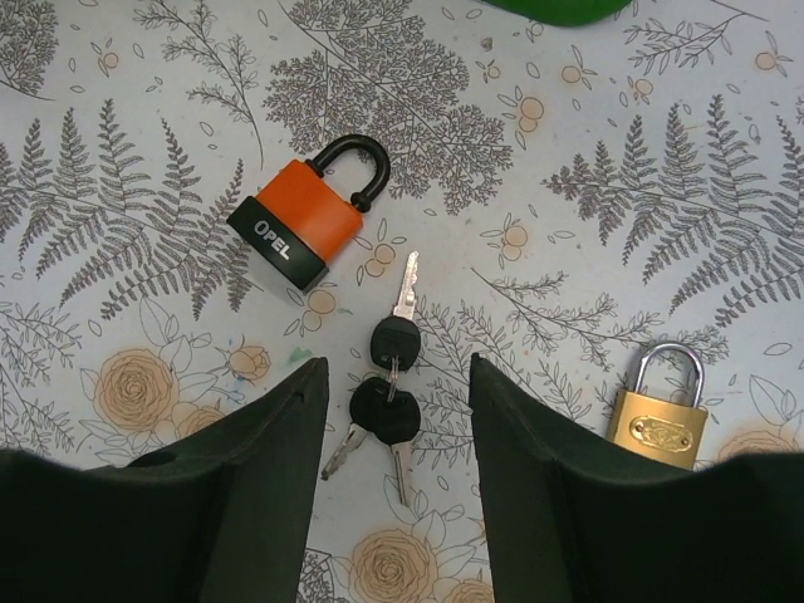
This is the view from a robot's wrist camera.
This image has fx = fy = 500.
(1) If the photo were rotated 180 degrees, which side of the key at pixel (395, 338) would the brass padlock at pixel (660, 430) be on, right or left?
(a) right
(b) left
Solution: b
(2) To spot the brass padlock at pixel (660, 430) near the end of an edge-to-edge sweep of the photo, should the sweep begin at the right or left edge?
(a) left
(b) right
Solution: a
